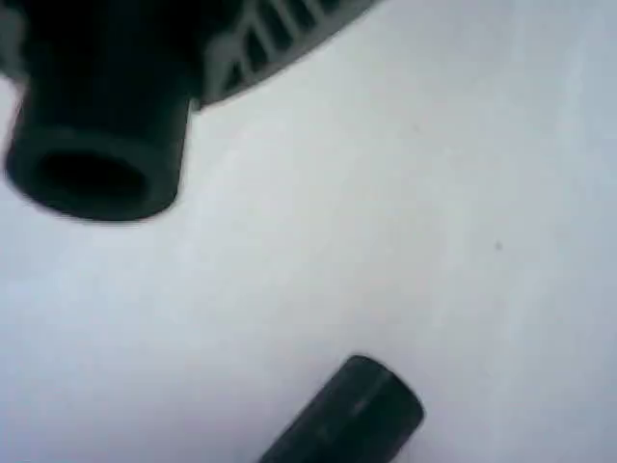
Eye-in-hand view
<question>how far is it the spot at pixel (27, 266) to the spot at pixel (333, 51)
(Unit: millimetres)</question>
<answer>Approx. 182 mm.</answer>
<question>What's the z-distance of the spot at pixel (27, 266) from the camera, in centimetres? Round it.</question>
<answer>Approx. 22 cm.</answer>
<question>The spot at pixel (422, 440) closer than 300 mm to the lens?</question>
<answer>Yes.</answer>
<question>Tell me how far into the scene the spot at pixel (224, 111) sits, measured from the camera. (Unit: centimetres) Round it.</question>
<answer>Approx. 20 cm.</answer>
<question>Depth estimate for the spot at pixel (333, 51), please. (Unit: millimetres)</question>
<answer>Approx. 192 mm.</answer>
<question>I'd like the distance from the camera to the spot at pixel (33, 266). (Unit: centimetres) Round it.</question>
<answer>Approx. 22 cm.</answer>
